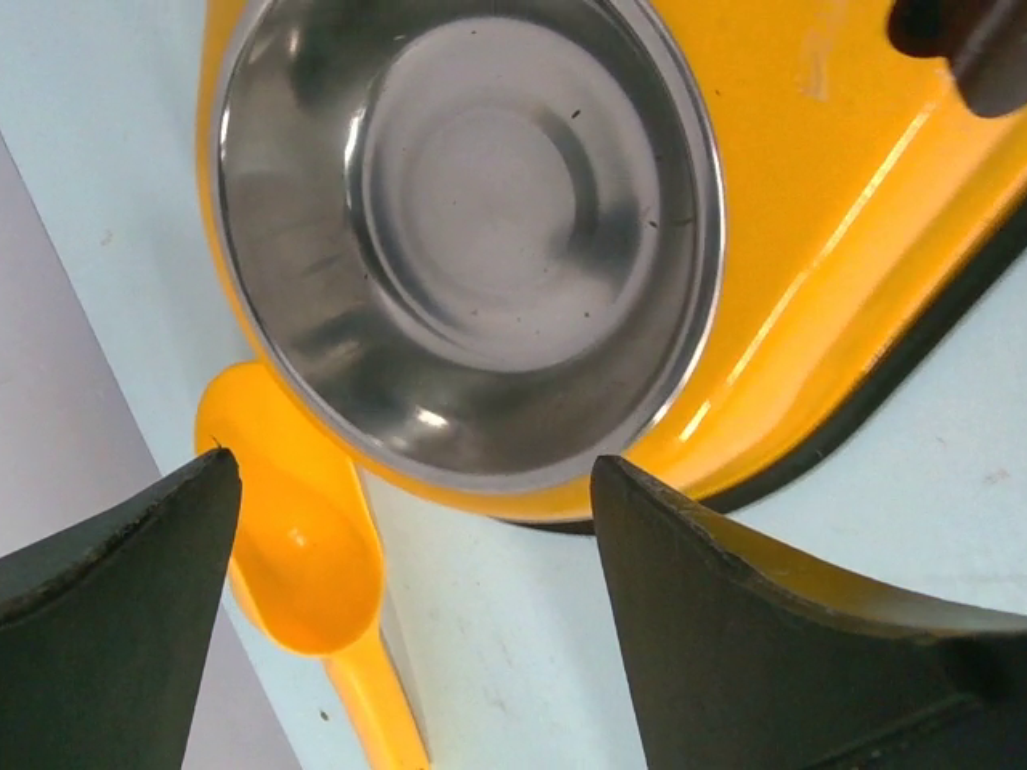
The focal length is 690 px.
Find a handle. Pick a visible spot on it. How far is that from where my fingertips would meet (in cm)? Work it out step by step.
Where the fingertips would meet: pixel (409, 468), depth ≈ 14.9 cm
Handle: pixel (361, 669), depth ≈ 27.7 cm
Ahead = object depth − fingertip depth = 27.7 − 14.9 = 12.8 cm
Right of the fingertips ≈ -2.1 cm
Down from the fingertips ≈ 9.6 cm
Distance = √(ahead² + right² + down²) = √(12.8² + (-2.1)² + 9.6²) = 16.1 cm
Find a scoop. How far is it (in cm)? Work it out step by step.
Location: (304, 573)
Opposite edges: (233, 591), (381, 554)
Size in pixels = √((381 − 233)² + (591 − 554)²) = 153 px
Actual size ≈ 6.1 cm
Depth = focal length × actual size ÷ size in pixels = 690 × 6.1 ÷ 153 = 27.5 cm
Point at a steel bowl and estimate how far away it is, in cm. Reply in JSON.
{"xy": [469, 185], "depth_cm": 20.2}
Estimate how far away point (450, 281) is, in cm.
21.8
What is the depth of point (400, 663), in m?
0.312
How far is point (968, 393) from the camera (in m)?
0.154
